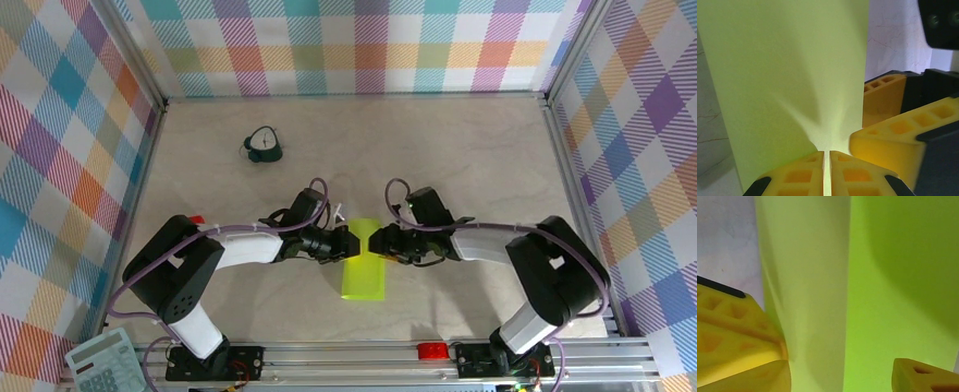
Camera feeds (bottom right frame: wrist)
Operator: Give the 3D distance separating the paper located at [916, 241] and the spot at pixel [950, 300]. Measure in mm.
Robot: 24mm
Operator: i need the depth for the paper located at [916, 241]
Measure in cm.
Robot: 9cm
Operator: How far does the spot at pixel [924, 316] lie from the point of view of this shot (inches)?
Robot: 4in
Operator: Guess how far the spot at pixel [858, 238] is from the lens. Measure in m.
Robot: 0.11m
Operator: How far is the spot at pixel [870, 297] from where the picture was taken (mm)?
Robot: 113mm
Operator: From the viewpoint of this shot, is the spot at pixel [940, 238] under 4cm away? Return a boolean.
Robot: False
